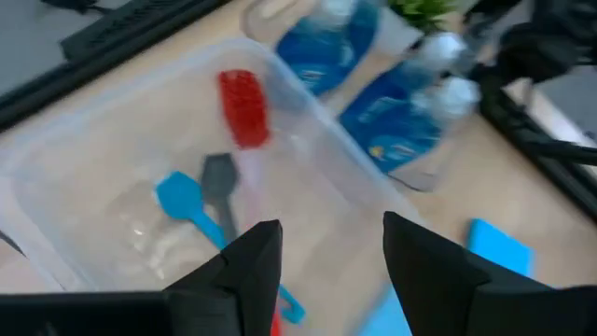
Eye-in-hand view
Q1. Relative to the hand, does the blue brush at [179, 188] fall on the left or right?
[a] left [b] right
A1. [a]

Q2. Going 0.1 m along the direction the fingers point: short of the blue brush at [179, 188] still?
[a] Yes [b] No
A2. [a]

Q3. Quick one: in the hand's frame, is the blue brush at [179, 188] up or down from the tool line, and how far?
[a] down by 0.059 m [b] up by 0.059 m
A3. [a]

